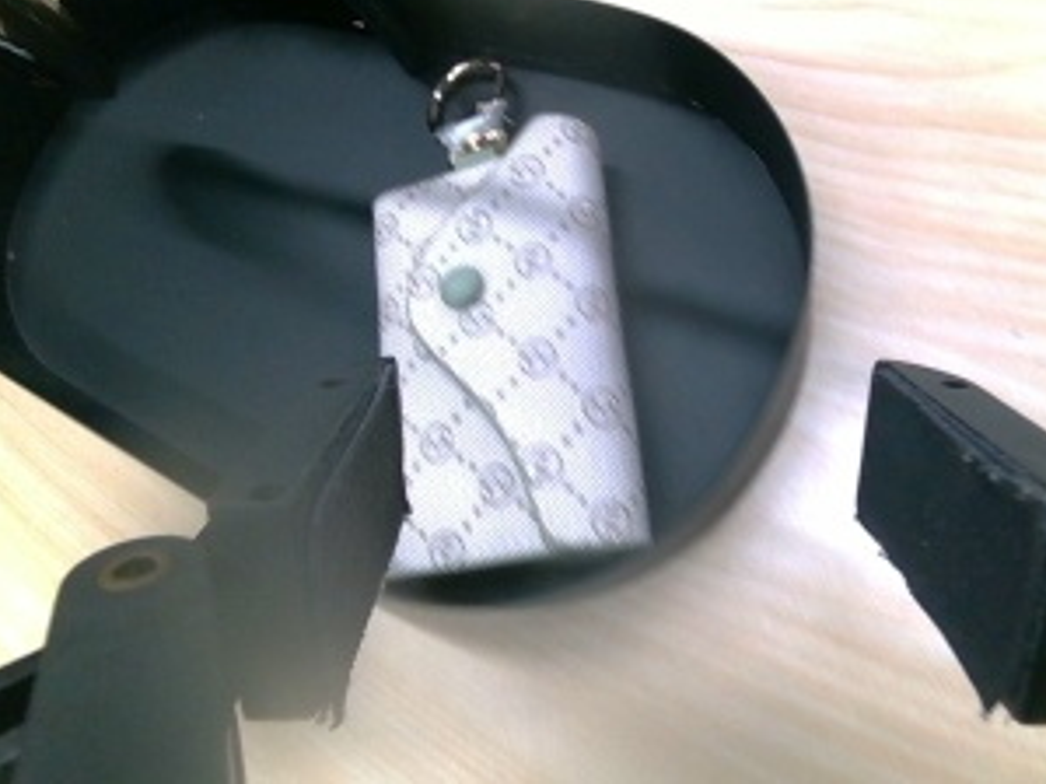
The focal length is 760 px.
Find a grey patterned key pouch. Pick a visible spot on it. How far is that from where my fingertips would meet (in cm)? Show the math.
Where the fingertips would meet: at (625, 407), depth ≈ 11.2 cm
Grey patterned key pouch: at (502, 337), depth ≈ 17.6 cm
Forward = object depth - fingertip depth = 17.6 - 11.2 = 6.4 cm
Right of the fingertips ≈ -2.3 cm
Down from the fingertips ≈ -1.2 cm
Straight-line distance = √(forward² + right² + down²) = √(6.4² + (-2.3)² + (-1.2)²) = 6.9 cm
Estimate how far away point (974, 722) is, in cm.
14.6
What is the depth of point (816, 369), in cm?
17.7
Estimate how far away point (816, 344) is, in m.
0.179
